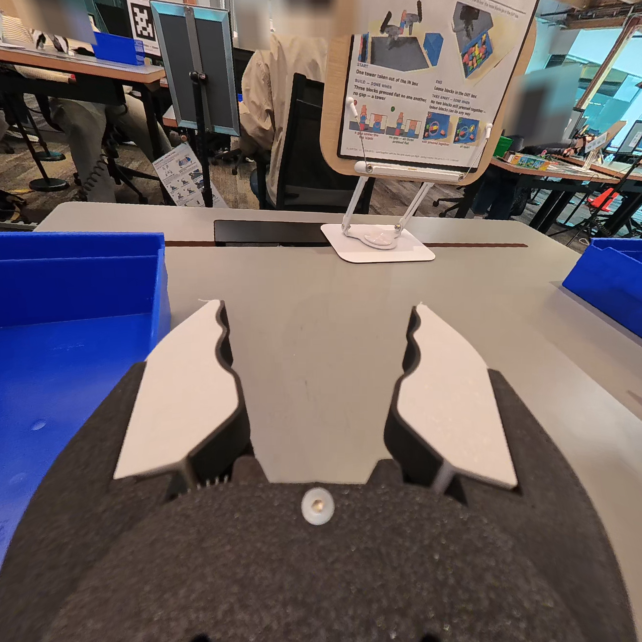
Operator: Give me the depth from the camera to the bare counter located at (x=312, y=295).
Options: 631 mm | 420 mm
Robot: 420 mm
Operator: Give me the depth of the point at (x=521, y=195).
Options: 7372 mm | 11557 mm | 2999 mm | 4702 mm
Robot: 2999 mm
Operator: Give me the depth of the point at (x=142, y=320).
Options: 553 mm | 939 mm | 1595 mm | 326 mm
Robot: 326 mm
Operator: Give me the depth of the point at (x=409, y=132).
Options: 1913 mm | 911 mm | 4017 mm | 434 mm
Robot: 434 mm
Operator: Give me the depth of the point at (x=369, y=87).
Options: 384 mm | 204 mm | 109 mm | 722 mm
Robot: 384 mm
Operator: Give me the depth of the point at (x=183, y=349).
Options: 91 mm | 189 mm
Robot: 91 mm
